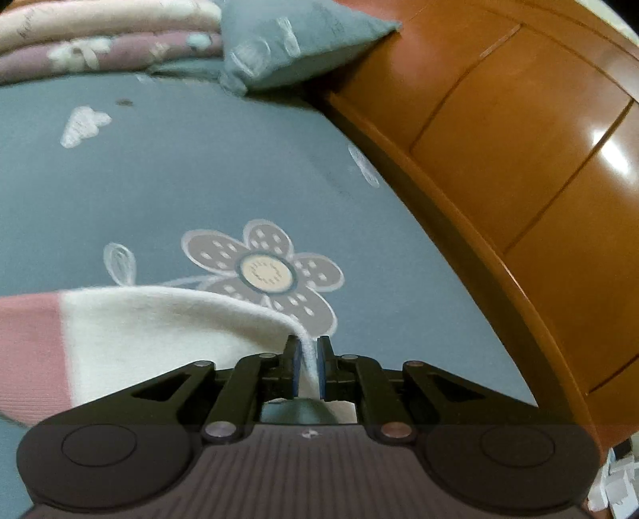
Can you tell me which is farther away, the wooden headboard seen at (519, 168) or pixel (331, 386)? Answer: The wooden headboard seen at (519, 168)
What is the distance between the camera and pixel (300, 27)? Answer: About 19.3 inches
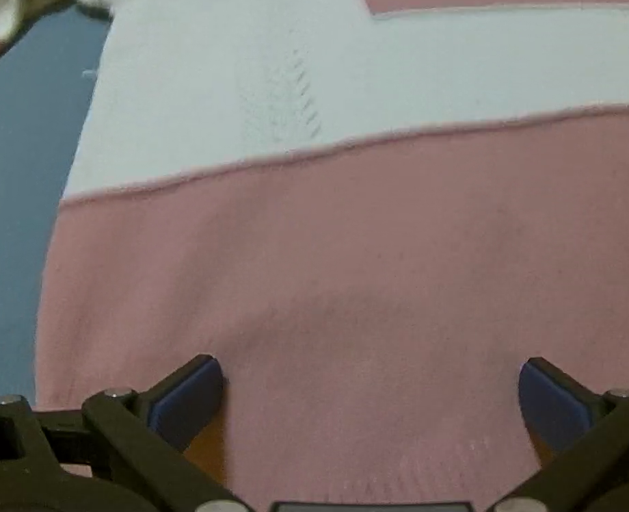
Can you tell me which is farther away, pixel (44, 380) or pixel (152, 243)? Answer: Pixel (152, 243)
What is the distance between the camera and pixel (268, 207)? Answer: About 7.2 inches
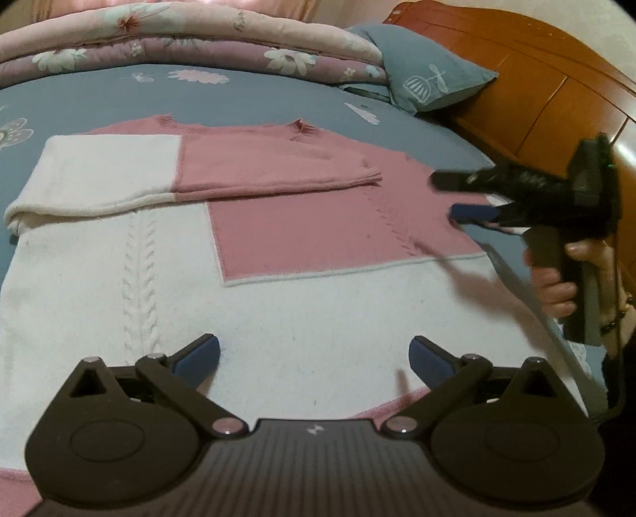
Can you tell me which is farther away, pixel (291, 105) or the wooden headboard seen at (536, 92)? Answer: The wooden headboard seen at (536, 92)
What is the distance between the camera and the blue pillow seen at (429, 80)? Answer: About 31.1 inches
